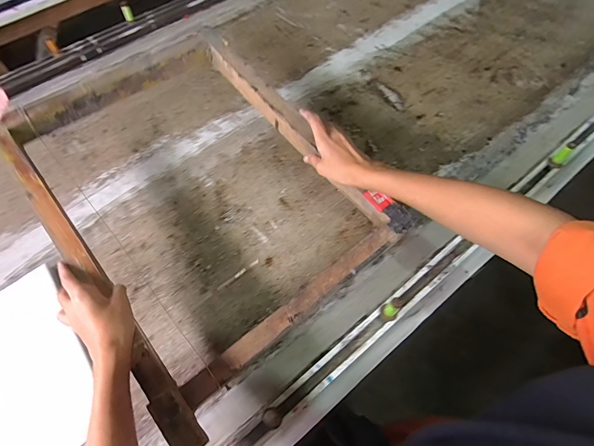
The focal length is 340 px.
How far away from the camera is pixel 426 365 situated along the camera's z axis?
4.105 feet

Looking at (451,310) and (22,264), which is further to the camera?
(451,310)

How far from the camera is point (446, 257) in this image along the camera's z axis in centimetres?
49.2

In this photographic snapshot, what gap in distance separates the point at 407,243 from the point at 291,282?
188mm

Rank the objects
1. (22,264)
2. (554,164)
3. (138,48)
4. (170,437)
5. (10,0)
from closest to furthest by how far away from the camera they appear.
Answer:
(170,437), (22,264), (554,164), (138,48), (10,0)

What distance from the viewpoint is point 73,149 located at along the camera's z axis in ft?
2.118

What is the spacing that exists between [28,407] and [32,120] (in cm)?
40.3

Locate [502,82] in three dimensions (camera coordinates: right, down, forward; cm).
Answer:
(40.9, -28.1, 72.8)

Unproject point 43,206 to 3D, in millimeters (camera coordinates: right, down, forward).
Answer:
(-332, -22, 426)

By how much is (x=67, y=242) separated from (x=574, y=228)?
52.5 cm

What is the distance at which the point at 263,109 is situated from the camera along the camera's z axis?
1.895 feet

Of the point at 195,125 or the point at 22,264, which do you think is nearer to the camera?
the point at 22,264

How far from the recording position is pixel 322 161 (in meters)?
0.502

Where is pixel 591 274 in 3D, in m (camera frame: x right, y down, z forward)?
(0.216, 0.039, 0.267)

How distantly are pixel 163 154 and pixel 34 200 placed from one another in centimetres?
25.0

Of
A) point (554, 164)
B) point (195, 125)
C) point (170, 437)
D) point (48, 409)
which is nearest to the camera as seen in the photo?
point (170, 437)

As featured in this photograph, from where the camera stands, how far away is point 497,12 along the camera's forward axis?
85.7 centimetres

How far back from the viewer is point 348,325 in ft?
1.537

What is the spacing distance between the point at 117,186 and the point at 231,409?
0.428m

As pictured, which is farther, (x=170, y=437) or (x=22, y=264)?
(x=22, y=264)

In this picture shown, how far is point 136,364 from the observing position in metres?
0.355

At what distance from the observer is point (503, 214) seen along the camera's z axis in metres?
0.346

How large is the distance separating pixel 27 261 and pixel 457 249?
0.658m
